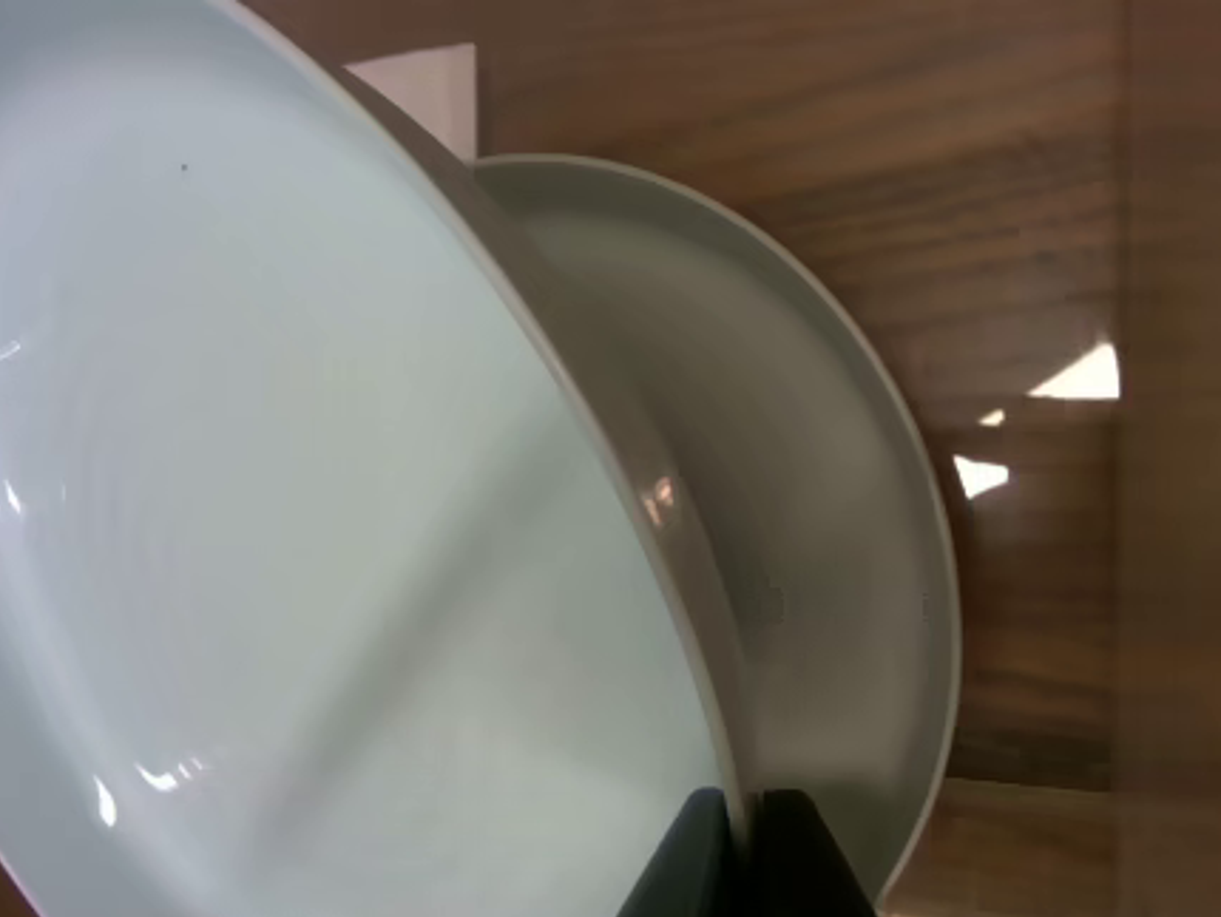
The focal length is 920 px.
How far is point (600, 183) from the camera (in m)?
0.201
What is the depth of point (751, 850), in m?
0.083
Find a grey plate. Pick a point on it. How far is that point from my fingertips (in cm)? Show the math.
Where the fingertips would meet: at (736, 845), depth: about 9.5 cm
Grey plate: at (756, 373), depth: about 19.3 cm
Ahead = object depth - fingertip depth = 19.3 - 9.5 = 9.8 cm
Right of the fingertips: about 0.4 cm
Down from the fingertips: about -6.3 cm
Distance = sqrt(ahead^2 + right^2 + down^2) = sqrt(9.8^2 + 0.4^2 + (-6.3)^2) = 11.7 cm
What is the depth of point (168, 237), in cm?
12.5
